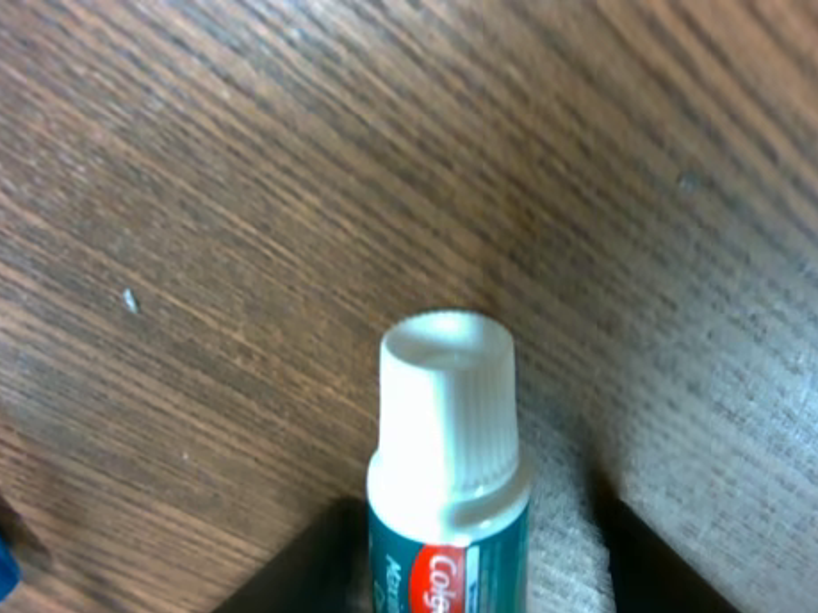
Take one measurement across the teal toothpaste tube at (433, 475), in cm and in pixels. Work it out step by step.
Actual size ~ 2.1 cm
Edge pixels: (368, 475), (530, 475)
Size in pixels = 530 - 368 = 162 px
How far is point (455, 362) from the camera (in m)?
0.07
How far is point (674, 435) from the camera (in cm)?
8.8
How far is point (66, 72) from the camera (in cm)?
6.5
